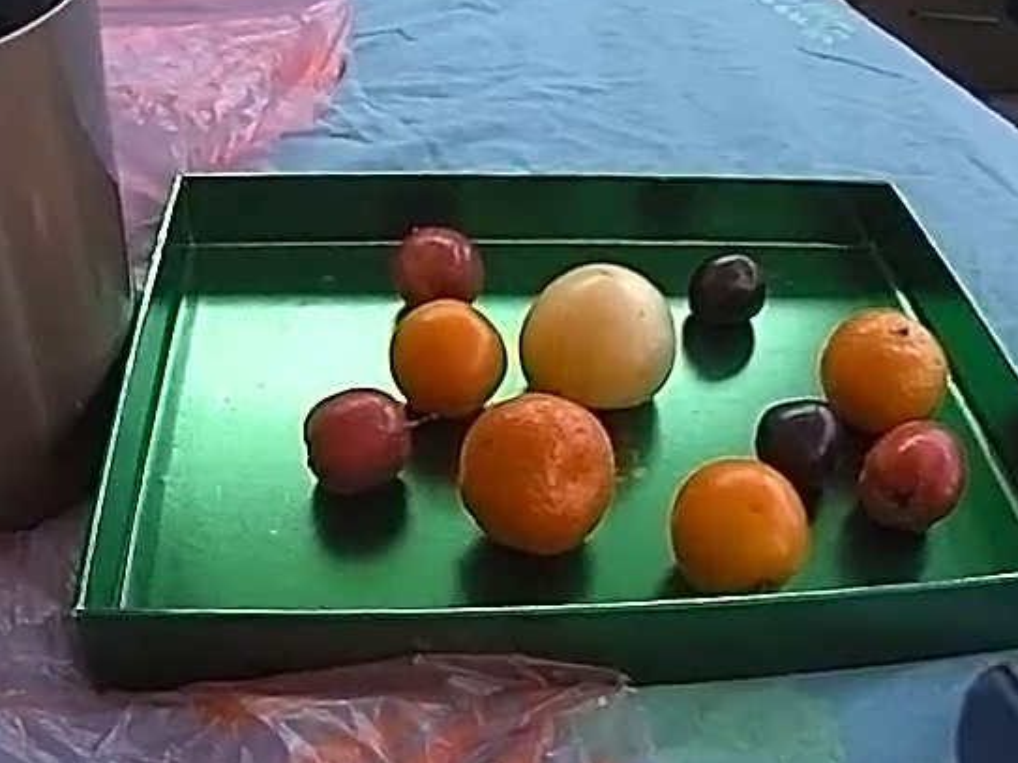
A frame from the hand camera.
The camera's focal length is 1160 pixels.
Query: Would rotating the camera to the right push the green tray seen at (210, 561) further from the centre of view?
Result: yes
Query: In a right-to-left scan of the image, is the green tray seen at (210, 561) met before or after the midpoint?
Result: after
